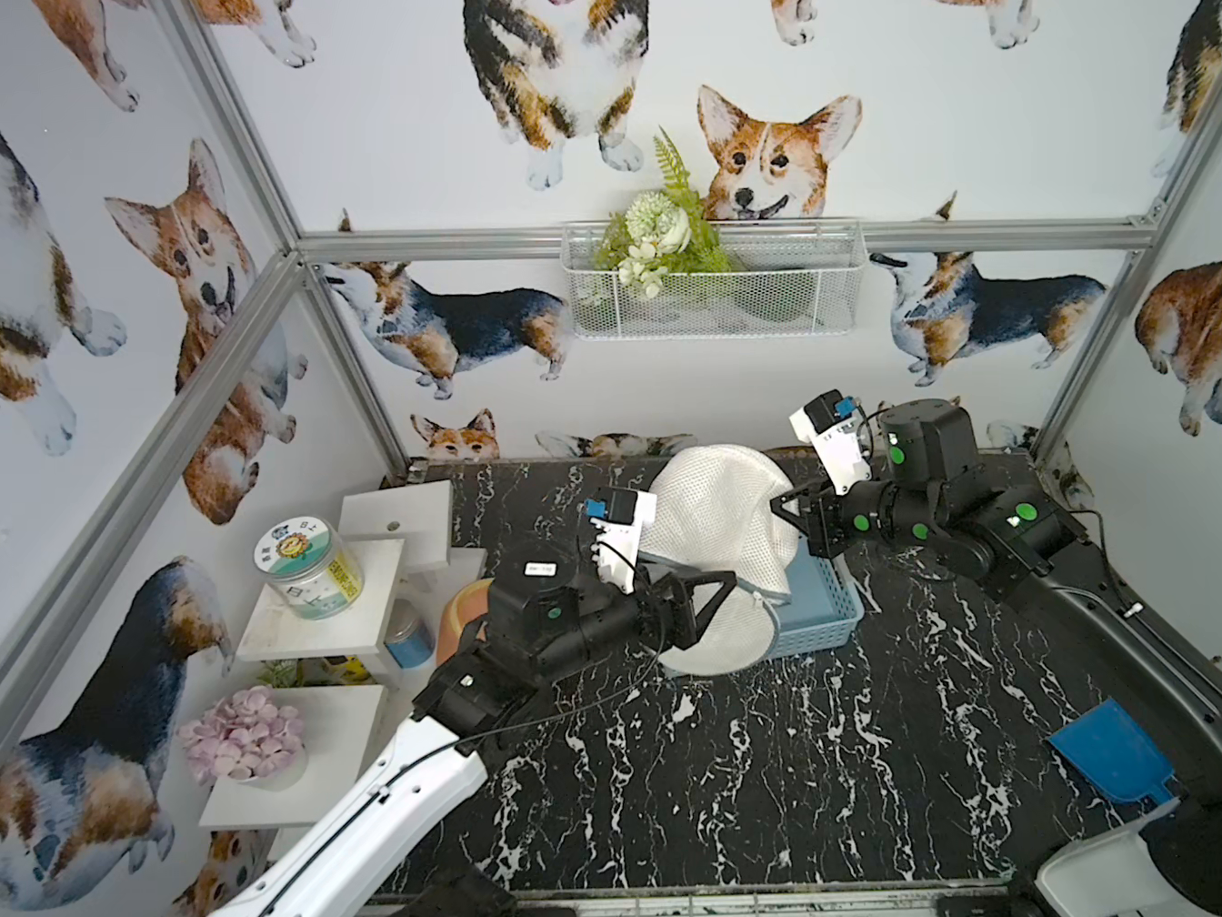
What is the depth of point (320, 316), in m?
0.994
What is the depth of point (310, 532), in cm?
72.9
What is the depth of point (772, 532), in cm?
73.1
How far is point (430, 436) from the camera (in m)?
1.229
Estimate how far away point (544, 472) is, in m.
1.236
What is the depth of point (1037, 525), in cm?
50.8
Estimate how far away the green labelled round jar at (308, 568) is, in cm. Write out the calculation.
Edges: (274, 602), (341, 535)
Actual size ≈ 9.9 cm
Size in pixels = √((341 − 274)² + (602 − 535)²) = 95 px
Focal length ≈ 680 px
Depth = focal length × actual size ÷ size in pixels = 680 × 9.9 ÷ 95 = 70.9 cm
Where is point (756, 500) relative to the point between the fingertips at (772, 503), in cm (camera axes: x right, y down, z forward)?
-1.8, -0.3, -1.4
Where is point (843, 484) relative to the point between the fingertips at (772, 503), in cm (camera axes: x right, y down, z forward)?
5.5, -1.6, -9.4
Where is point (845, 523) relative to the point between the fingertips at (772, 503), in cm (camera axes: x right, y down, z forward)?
5.7, 2.0, -9.3
